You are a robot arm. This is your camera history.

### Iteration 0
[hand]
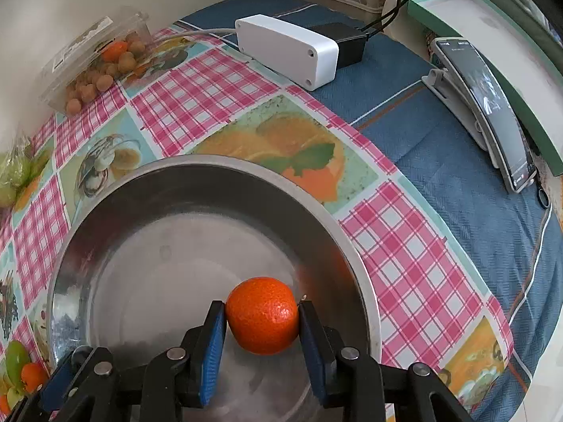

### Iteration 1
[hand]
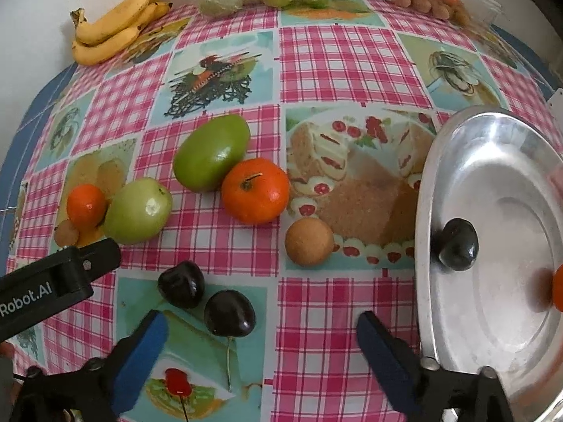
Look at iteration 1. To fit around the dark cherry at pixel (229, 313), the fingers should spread 2.7 centimetres.
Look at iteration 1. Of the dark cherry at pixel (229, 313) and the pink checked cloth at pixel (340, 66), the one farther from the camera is the pink checked cloth.
